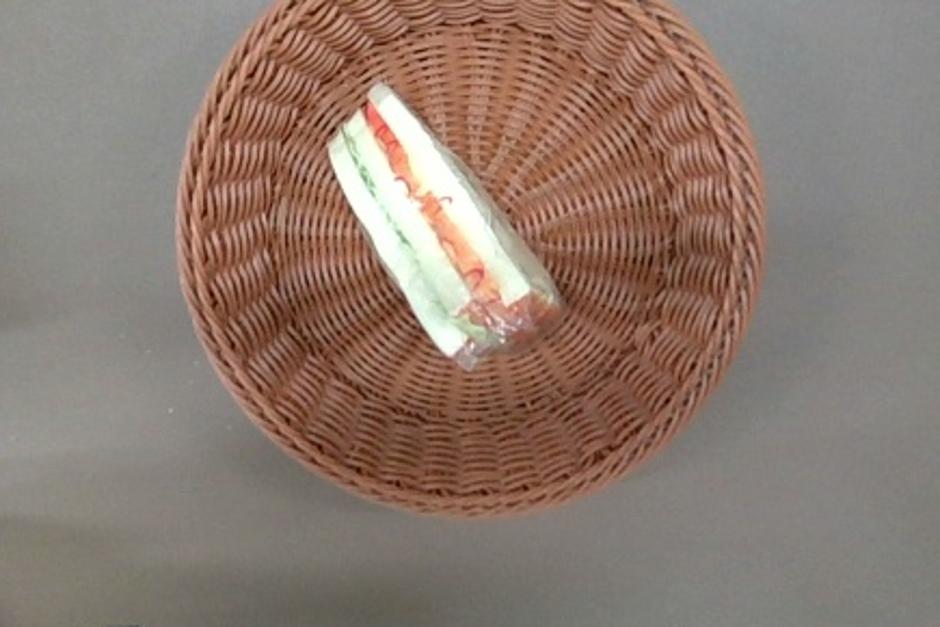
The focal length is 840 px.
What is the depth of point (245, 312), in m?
0.45
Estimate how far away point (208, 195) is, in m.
0.42
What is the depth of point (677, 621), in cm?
54.1
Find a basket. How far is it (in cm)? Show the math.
Location: (619, 210)
Edges: (211, 91), (732, 352)
Apparent size = √((732 − 211)² + (352 − 91)²) = 583 px
True size ≈ 28.6 cm
Distance from the camera = focal length × true size / apparent size = 840 × 28.6 / 583 = 41.2 cm
